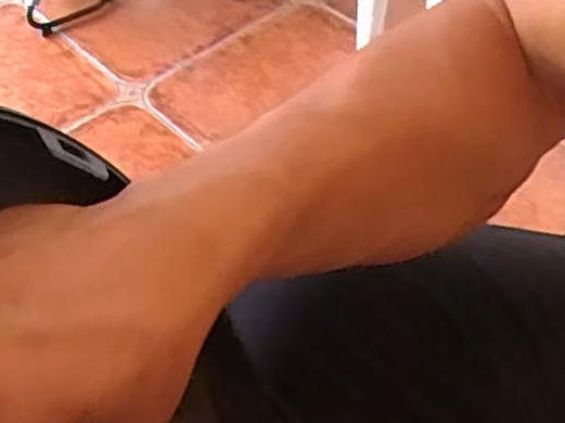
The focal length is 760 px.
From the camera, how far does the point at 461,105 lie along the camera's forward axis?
1.013 feet

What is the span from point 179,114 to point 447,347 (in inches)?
44.29

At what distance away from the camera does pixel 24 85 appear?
1486 millimetres

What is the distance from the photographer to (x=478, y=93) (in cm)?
31.2

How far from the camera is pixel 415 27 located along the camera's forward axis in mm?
331

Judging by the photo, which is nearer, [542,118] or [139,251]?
[139,251]

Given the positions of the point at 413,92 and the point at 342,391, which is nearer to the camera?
the point at 413,92

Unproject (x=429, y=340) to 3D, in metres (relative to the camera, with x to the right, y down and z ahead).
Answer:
(0.076, 0.067, 0.432)

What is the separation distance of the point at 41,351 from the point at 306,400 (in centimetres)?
24.1

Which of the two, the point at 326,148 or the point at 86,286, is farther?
the point at 326,148

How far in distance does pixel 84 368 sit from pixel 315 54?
4.869 feet

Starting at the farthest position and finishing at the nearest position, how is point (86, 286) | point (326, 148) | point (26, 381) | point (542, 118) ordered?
1. point (542, 118)
2. point (326, 148)
3. point (86, 286)
4. point (26, 381)

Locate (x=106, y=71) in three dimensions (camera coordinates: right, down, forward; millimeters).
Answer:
(-373, -298, 1578)

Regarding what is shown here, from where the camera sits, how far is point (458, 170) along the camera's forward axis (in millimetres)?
317

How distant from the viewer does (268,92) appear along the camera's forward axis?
153.5cm

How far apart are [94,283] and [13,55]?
146.1 cm

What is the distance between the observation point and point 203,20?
5.623 feet

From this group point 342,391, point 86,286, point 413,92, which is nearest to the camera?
point 86,286

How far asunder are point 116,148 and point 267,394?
1.044 meters

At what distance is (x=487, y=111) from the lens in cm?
31.7

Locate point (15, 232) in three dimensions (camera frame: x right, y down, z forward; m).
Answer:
(-0.082, 0.007, 0.230)

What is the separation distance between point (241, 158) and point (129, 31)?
4.888 ft

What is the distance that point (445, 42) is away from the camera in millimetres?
321
